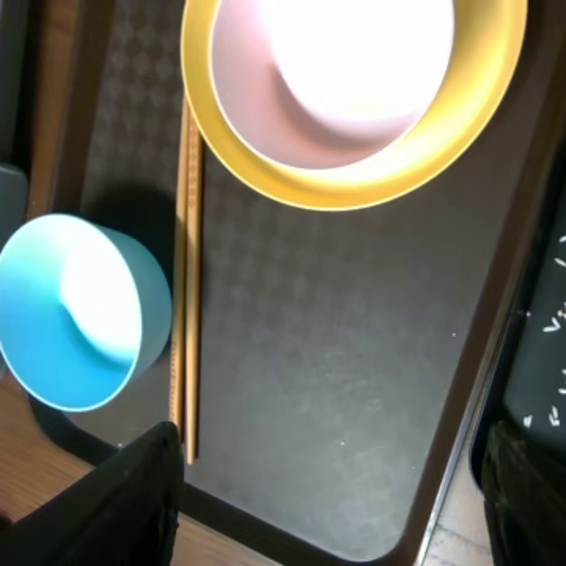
Operator: How should the jaws travel relative to themselves to get to the yellow plate @ [357, 186], in m? No need to be exact. Answer in a sentence.
Robot: To land the fingertips on the yellow plate @ [357, 186], translate the gripper 0.01 m right, 0.00 m up and 0.19 m forward.
Operator: gripper pushed 0.08 m where it points... still short of the brown tray @ [357, 297]? Return a boolean.
Robot: true
Operator: Does reaching the brown tray @ [357, 297] mean moving the hand left or right? Answer in a sentence.
Robot: Relative to the end effector, the brown tray @ [357, 297] falls on the right.
